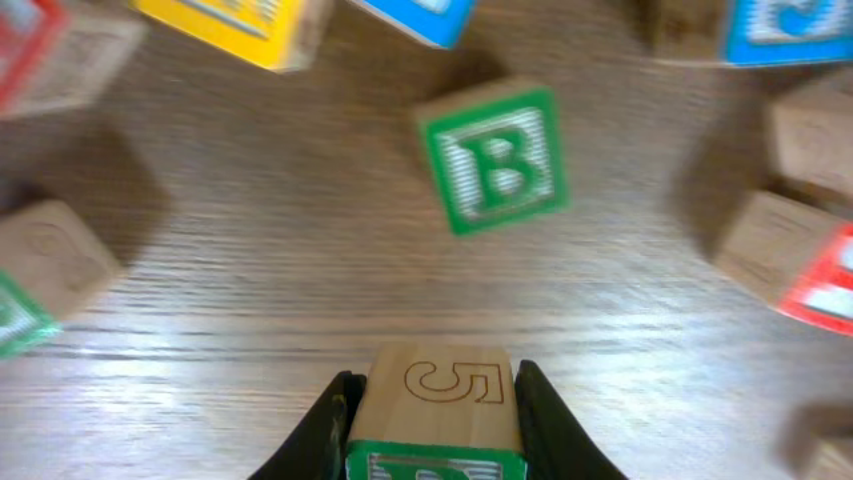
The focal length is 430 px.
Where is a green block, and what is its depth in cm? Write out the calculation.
Location: (380, 460)
Opposite edges: (347, 460), (523, 460)
Size in pixels = 523 - 347 = 176 px
Actual size ≈ 3.0 cm
Distance = focal length · actual size / size in pixels = 430 · 3.0 / 176 = 7.3 cm
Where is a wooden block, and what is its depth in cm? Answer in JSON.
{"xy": [268, 31], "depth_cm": 8.8}
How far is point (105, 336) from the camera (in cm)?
14.9
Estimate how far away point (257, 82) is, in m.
0.119
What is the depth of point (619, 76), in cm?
12.4
